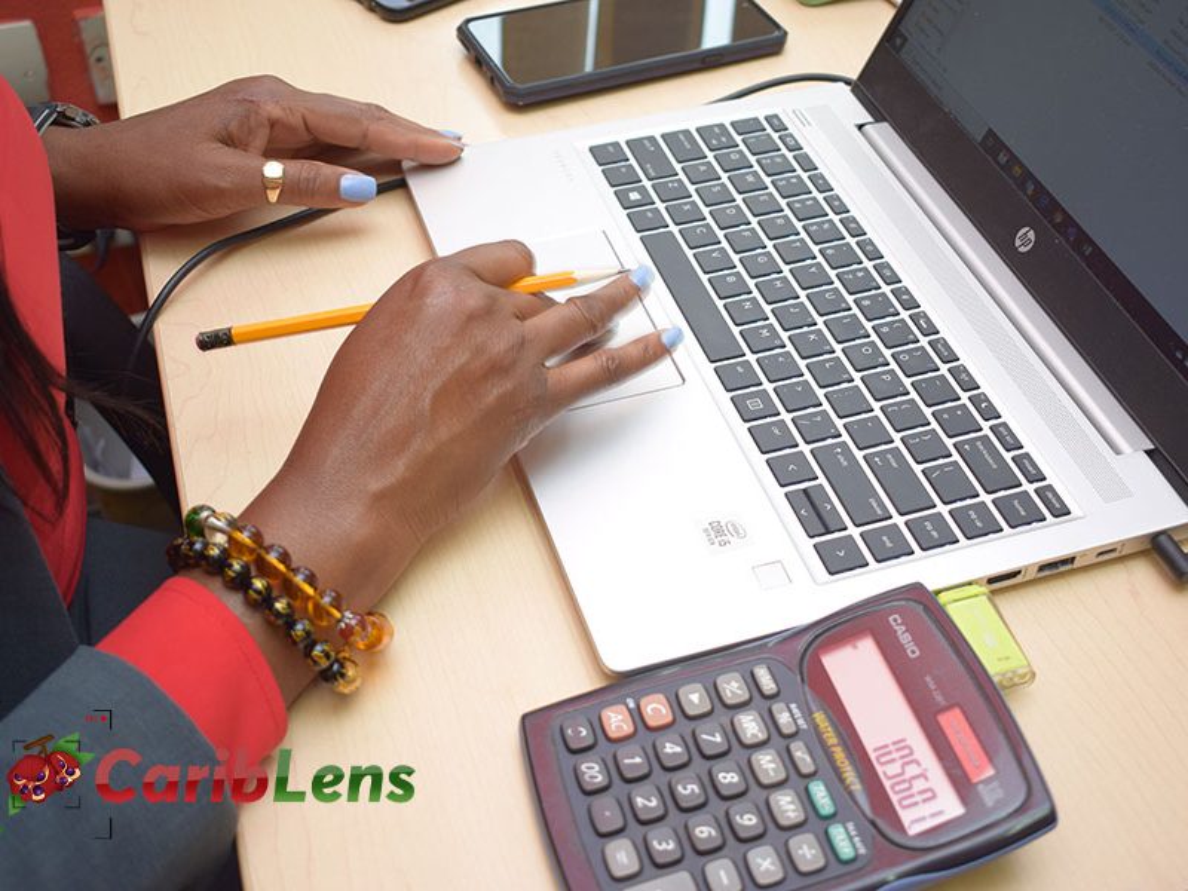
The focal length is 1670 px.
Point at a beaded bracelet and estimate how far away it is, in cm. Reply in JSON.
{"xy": [288, 603], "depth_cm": 64.2}
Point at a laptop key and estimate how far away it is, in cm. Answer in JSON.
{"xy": [692, 297], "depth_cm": 76.0}
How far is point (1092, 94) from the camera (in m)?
0.732
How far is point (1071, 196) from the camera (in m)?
0.742
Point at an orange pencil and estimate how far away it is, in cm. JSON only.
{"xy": [361, 311], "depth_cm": 74.2}
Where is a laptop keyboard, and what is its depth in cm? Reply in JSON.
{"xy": [821, 346], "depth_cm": 73.8}
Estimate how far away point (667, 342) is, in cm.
72.0
